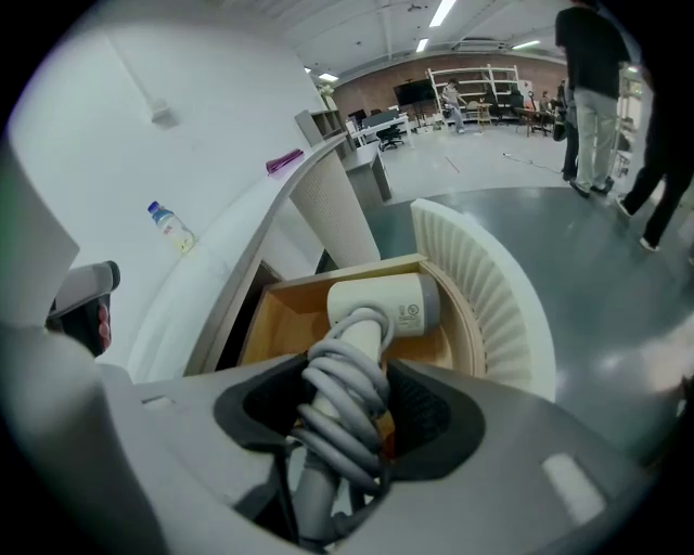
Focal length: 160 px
distance camera the surface at (x=231, y=177)
(Unit: millimetres) Format: JSON
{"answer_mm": 622}

Where in the image do you see the open wooden drawer, and how far from the camera (in millimetres)? Format: JSON
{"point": [284, 314], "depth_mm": 327}

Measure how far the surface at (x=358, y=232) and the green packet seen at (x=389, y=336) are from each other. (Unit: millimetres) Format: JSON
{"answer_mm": null}

Is the surface at (x=284, y=236) less than 2000 mm away from where the picture was taken? Format: JSON
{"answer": true}

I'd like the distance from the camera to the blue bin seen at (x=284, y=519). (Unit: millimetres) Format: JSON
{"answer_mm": null}

